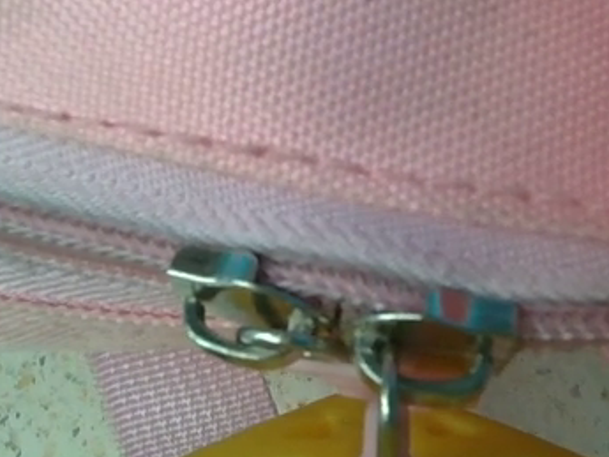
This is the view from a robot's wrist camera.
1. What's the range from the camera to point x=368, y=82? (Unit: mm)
~77 millimeters
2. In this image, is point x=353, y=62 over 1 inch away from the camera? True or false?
true
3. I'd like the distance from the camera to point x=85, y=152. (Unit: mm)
~82 millimeters
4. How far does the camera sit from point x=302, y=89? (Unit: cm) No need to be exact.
~8 centimeters
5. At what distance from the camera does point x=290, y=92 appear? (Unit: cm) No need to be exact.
~8 centimeters
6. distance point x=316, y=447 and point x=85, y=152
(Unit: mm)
~42 millimeters
